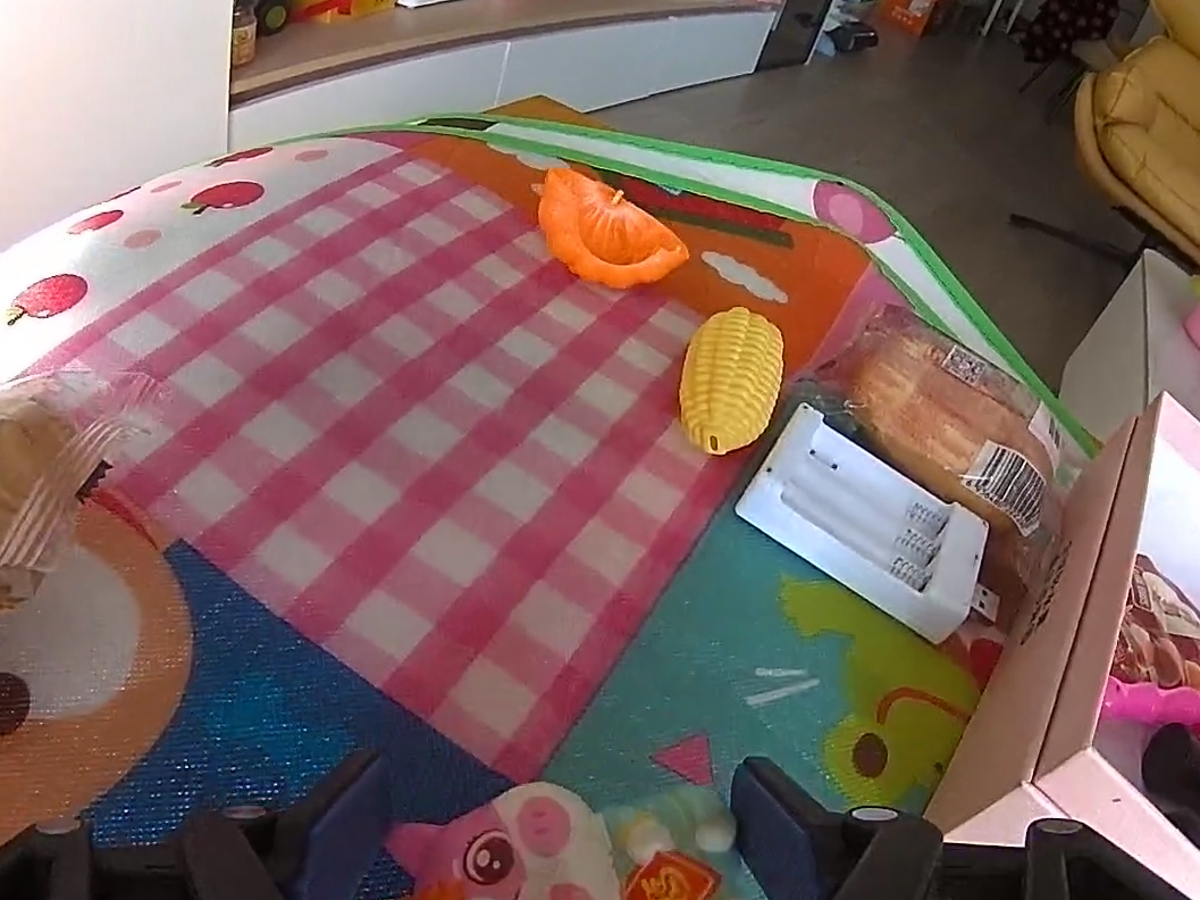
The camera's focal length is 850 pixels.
With the gripper opened to 0.69 in, will the yellow toy corn fit between the fingers? Format: JSON
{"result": false}

Could you check which is nearer to the camera, the pink pig toy or the white battery charger? Format: JSON
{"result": "pink pig toy"}

For the open pink box and the orange toy slice, whose distance to the camera is larger? Format: JSON
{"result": "orange toy slice"}

What's the distance from my viewpoint to the yellow toy corn? Report lengths in inches. Roughly is fine. Format: JSON
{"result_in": 10}

